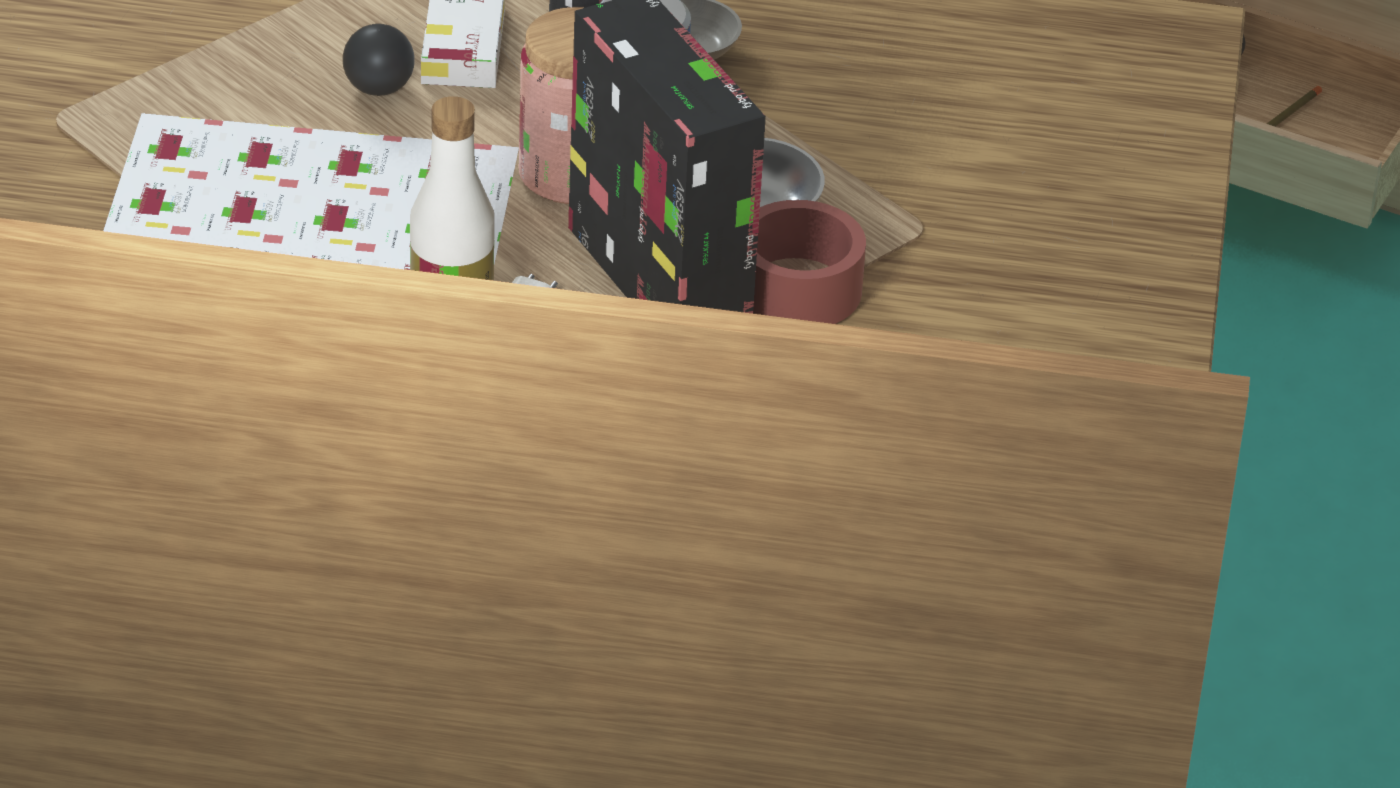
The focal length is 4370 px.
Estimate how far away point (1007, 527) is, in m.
2.802
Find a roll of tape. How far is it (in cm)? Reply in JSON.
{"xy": [813, 242], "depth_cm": 330.1}
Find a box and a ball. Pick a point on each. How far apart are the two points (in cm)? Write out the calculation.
Box: at (462, 42), depth: about 346.5 cm
Ball: at (378, 59), depth: about 341.0 cm
Offset in the image plane: about 6.5 cm
Depth offset = 346.5 - 341.0 = 5.5 cm
Total distance = sqrt(offset in the image plane^2 + depth offset^2) = sqrt(6.5^2 + 5.5^2) = 8.5 cm
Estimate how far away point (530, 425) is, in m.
2.808
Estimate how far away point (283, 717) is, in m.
3.009
